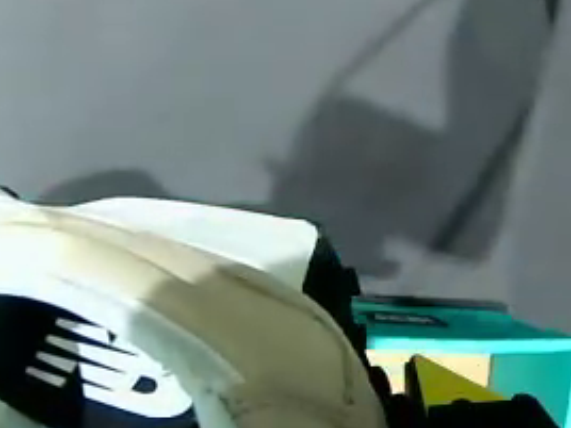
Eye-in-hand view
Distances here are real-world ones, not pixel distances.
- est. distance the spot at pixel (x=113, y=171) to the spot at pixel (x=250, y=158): 5.1 inches
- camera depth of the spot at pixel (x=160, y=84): 15.7 inches
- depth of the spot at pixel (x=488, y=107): 15.2 inches
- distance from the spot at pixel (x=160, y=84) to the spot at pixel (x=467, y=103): 11.4 inches
